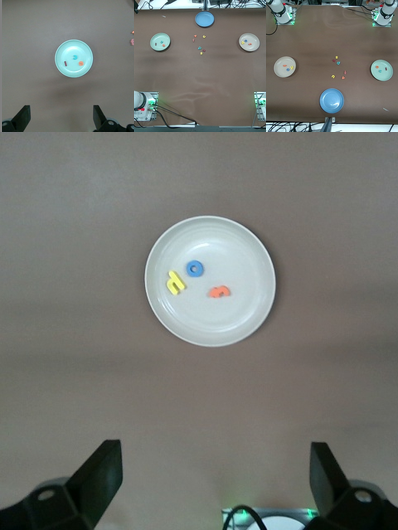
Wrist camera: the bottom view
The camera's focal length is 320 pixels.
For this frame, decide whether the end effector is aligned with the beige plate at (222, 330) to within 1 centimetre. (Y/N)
N

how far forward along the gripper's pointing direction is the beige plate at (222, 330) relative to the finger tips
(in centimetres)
Approx. 37 centimetres.

